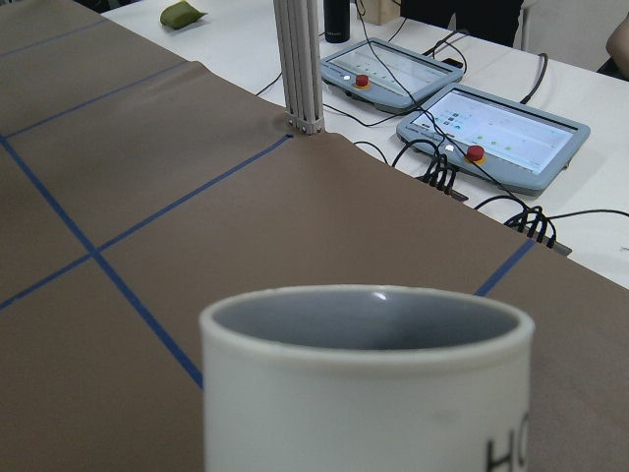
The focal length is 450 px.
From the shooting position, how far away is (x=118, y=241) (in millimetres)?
612

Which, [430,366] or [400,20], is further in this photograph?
[400,20]

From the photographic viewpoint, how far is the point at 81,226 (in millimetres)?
637

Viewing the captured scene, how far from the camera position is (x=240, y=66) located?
1194 millimetres

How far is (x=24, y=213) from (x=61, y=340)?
26.3cm

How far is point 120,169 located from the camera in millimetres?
729

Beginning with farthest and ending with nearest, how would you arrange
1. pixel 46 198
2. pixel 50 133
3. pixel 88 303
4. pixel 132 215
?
pixel 50 133, pixel 46 198, pixel 132 215, pixel 88 303

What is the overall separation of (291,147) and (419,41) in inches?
27.17

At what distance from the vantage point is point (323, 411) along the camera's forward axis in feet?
0.305

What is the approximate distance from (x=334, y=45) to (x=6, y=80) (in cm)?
79.7

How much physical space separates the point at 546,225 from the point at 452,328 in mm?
552

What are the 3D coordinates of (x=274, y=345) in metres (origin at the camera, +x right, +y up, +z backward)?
(-0.009, -0.024, -0.097)

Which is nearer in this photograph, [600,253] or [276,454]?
[276,454]

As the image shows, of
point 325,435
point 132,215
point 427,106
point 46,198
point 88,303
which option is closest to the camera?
point 325,435

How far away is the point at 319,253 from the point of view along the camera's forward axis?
0.573 metres

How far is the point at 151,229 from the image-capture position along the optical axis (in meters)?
0.625

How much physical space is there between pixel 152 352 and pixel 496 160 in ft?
2.089

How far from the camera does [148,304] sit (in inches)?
21.02

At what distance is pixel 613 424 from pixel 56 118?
3.169 ft

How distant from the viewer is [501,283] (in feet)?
1.709

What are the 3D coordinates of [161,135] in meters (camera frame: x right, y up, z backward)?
(-0.268, 0.173, -0.792)

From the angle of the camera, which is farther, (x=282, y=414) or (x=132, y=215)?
(x=132, y=215)

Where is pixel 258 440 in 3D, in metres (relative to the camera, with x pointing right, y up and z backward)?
(-0.012, -0.045, -0.099)
